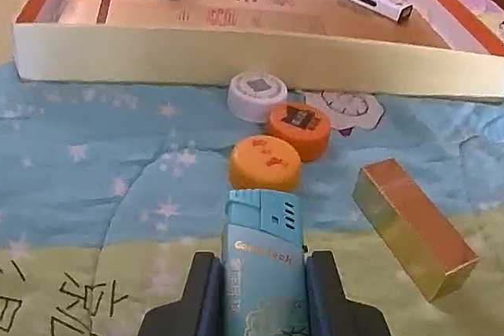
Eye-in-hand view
What's the camera's distance to the gold box seen at [420, 236]?
Close to 0.168 metres.

To pick up the gold box seen at [420, 236], how wide is it across?
Roughly 0.024 metres.

